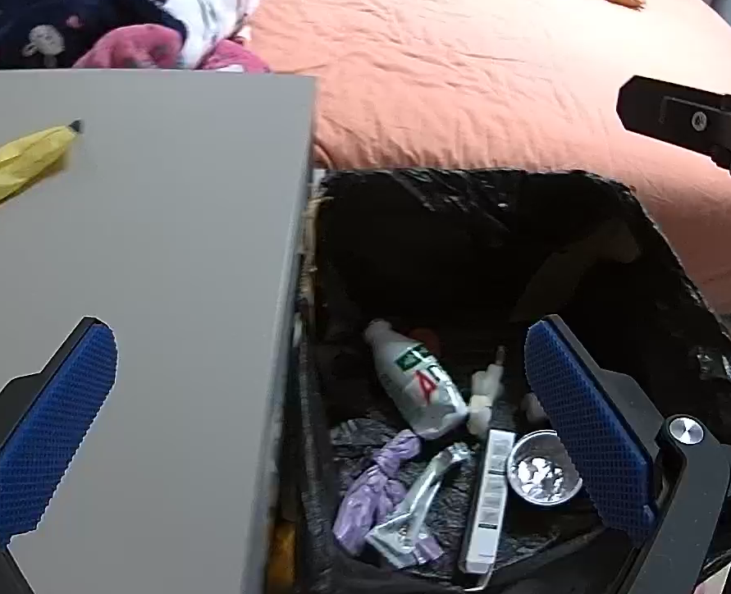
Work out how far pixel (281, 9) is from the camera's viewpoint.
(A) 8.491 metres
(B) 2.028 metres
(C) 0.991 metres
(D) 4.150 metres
C

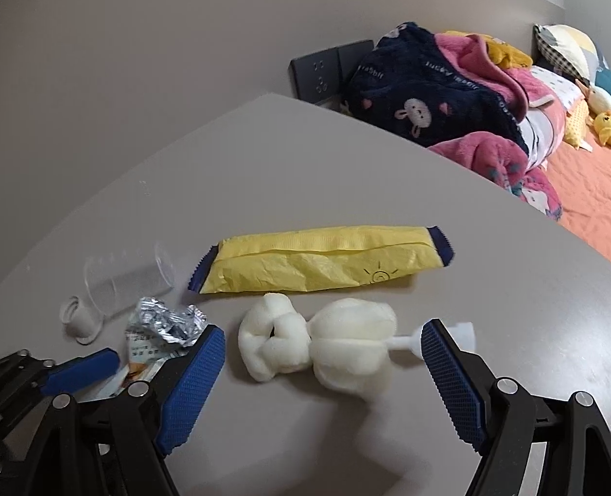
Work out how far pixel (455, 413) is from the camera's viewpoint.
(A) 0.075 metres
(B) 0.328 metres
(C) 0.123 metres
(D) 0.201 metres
A

